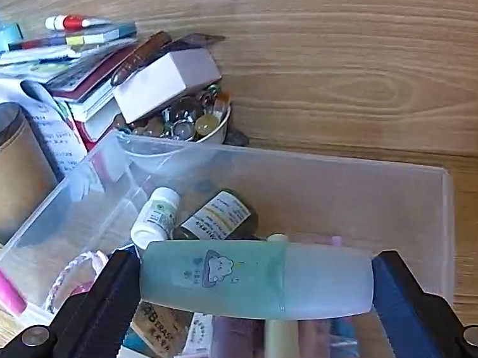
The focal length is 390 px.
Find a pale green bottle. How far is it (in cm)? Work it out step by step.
Location: (255, 278)
Edges: (255, 319), (259, 240)
Size in the image = sqrt((259 - 255)^2 + (319 - 240)^2) = 79 px
Physical size ≈ 2.3 cm
Depth = focal length * physical size / size in the image = 390 * 2.3 / 79 = 11.4 cm
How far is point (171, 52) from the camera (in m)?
0.31
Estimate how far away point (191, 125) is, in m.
0.33
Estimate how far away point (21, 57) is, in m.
0.32
